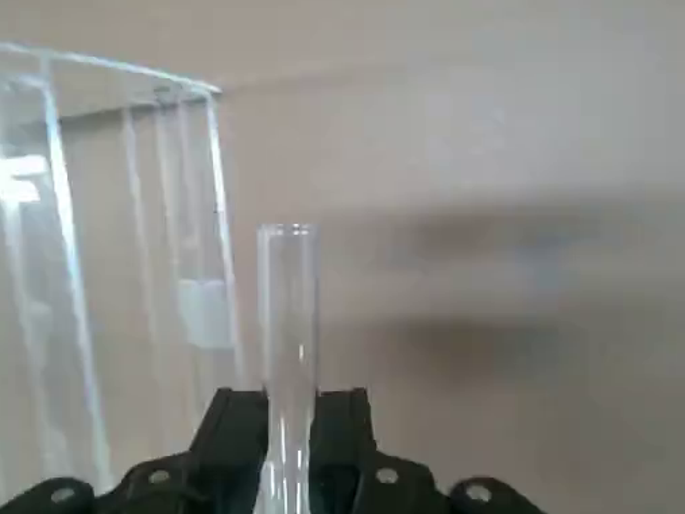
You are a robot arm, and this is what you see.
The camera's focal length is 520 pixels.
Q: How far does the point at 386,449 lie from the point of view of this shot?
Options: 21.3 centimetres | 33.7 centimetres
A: 33.7 centimetres
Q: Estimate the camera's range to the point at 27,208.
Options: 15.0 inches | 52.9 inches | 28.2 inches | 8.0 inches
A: 15.0 inches
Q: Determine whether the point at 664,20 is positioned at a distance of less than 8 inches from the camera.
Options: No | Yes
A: No
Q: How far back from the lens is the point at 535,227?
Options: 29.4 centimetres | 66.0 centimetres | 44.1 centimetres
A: 29.4 centimetres
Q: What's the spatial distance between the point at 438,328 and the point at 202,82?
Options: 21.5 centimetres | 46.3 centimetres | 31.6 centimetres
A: 21.5 centimetres
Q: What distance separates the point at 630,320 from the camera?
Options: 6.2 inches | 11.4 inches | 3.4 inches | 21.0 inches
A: 11.4 inches
